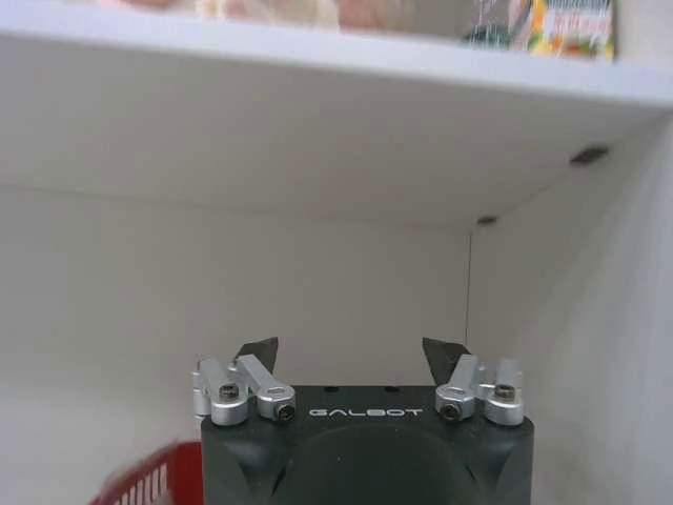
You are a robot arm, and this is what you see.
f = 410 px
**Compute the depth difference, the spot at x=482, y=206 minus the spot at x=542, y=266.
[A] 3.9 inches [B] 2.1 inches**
B

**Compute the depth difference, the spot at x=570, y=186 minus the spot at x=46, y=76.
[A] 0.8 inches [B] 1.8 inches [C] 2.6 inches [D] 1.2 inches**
B

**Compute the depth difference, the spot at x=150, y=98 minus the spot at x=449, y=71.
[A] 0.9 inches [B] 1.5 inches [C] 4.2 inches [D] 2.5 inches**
B

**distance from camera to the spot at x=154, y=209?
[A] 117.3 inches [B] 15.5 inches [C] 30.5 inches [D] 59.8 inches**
B

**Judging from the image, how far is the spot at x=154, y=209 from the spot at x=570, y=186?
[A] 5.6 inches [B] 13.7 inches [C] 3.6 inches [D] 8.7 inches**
B

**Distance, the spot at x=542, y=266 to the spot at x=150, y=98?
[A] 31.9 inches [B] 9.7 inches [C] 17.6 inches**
B

